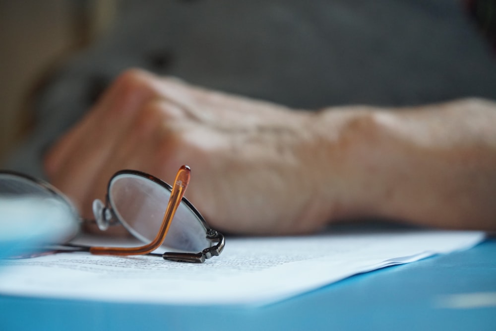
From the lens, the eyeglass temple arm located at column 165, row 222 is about 25.9 cm away.
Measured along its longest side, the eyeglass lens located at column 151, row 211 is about 4.5 cm.
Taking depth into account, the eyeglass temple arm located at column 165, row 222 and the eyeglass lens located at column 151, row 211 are 2.2 cm apart.
